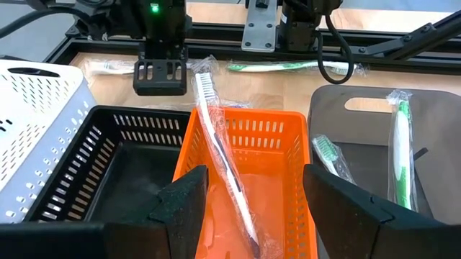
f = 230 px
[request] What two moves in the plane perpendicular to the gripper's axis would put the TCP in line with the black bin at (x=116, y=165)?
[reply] left 142 millimeters, down 71 millimeters
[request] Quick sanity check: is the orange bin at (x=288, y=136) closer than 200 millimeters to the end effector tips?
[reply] yes
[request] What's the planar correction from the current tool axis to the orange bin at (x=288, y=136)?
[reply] right 48 millimeters, down 32 millimeters
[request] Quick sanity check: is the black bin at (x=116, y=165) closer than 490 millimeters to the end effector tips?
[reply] yes
